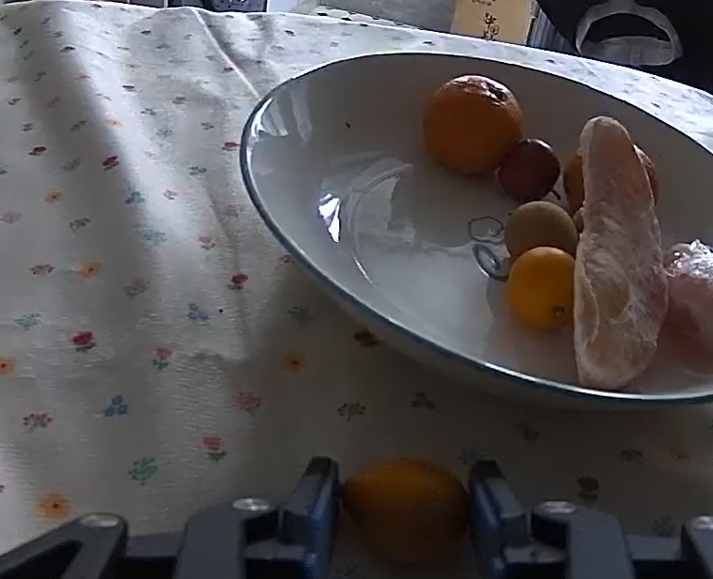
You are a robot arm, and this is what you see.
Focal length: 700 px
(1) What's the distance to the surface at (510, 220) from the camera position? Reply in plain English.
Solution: From the viewpoint of this photo, the surface at (510, 220) is 23.4 centimetres away.
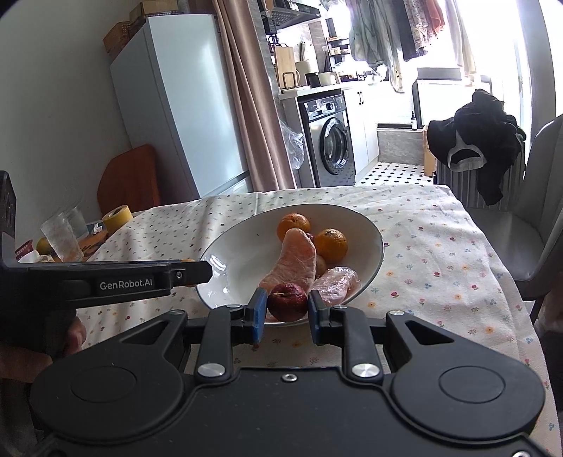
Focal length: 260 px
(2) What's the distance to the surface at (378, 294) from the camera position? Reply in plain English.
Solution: From the viewpoint of this photo, the surface at (378, 294) is 24.4 centimetres away.
